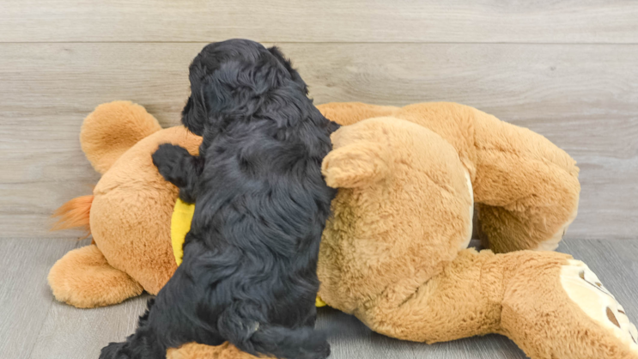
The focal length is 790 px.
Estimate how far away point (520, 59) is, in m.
0.874
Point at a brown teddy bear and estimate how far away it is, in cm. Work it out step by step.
Location: (379, 247)
Endpoints: (61, 213), (593, 273)
Apparent size = sqrt((593 - 61)^2 + (273 - 213)^2) = 535 px
Real size ≈ 51.0 cm
Depth = focal length * real size / apparent size = 790 * 51.0 / 535 = 75.3 cm
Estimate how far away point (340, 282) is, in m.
0.762
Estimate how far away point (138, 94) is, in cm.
90.3
